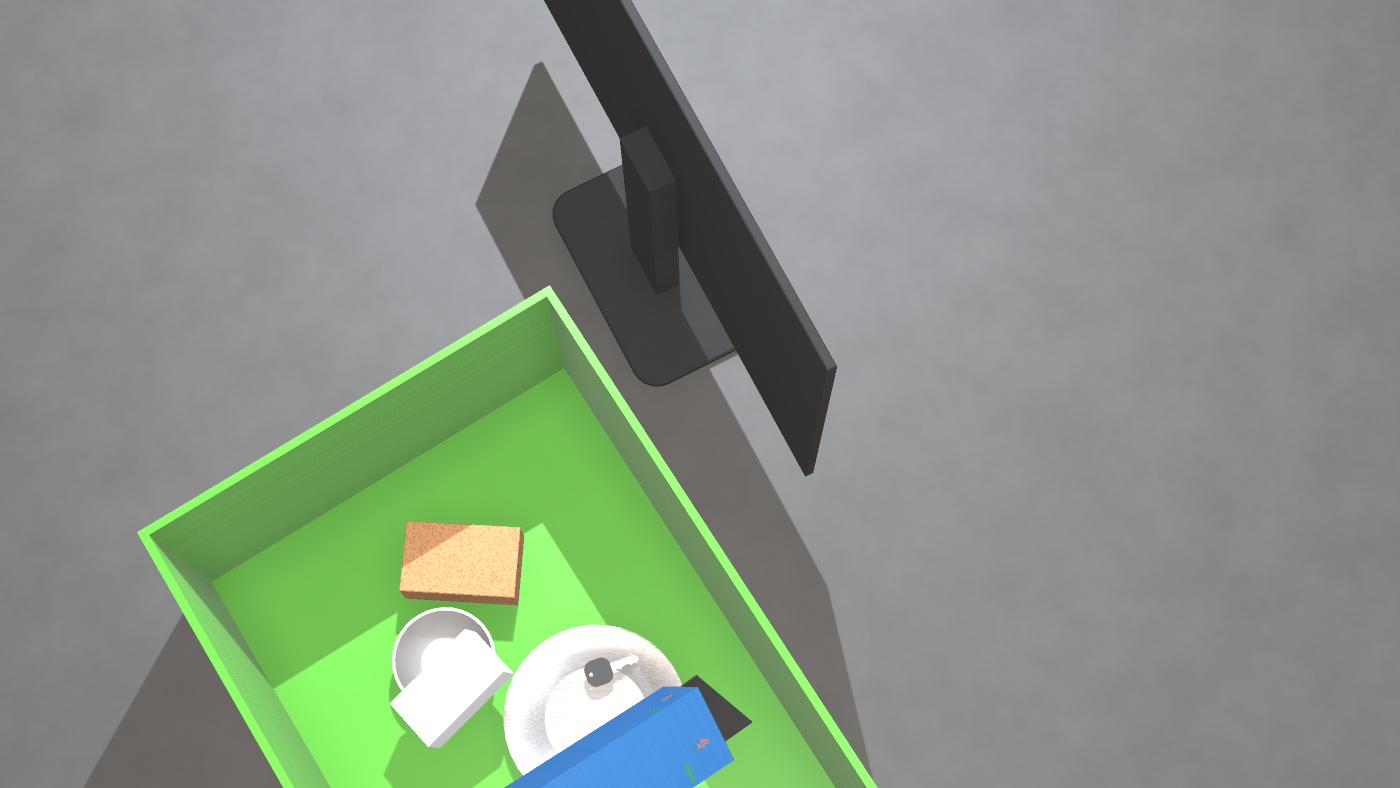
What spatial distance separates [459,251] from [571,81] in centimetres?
21.0

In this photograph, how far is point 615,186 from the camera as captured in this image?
1951 mm

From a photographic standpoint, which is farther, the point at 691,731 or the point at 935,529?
the point at 935,529

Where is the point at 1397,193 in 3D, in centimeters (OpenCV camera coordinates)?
(68.7, -19.8, 195.8)

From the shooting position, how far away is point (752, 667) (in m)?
1.830

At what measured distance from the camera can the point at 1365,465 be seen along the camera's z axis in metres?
1.883

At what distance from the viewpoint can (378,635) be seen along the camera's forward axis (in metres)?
1.839

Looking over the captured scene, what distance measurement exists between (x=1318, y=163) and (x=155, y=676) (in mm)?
1224

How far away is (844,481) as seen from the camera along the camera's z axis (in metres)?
1.880

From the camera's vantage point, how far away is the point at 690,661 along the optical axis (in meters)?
1.832

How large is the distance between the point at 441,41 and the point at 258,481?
21.55 inches

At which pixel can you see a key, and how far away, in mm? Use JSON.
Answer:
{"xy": [605, 669], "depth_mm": 1812}

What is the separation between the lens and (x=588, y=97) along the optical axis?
198.7 cm

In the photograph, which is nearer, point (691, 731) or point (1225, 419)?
point (691, 731)

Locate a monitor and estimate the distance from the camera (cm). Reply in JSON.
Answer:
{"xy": [691, 218], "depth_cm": 169.1}

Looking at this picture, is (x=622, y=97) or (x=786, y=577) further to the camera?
(x=786, y=577)

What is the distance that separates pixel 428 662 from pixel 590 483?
0.224 m

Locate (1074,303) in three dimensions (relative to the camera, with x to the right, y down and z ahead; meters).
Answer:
(0.363, -0.088, 1.928)

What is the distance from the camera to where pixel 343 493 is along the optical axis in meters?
1.850
